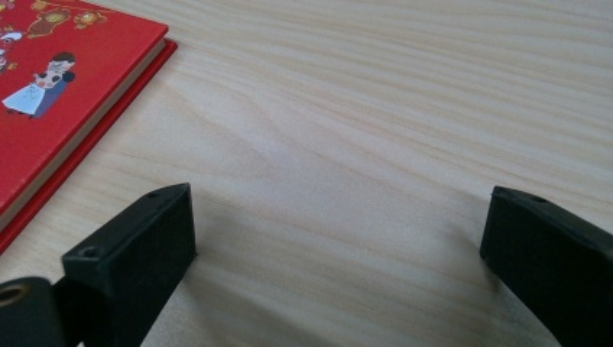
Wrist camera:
How far from the camera would you say the spot at x=380, y=266 is in inches?
=> about 3.8 inches
How far from the camera would you say the red picture book at x=49, y=80 is in inches?
=> about 4.6 inches
How far from the camera would you say the spot at x=100, y=245 is in inches?
=> about 2.2 inches
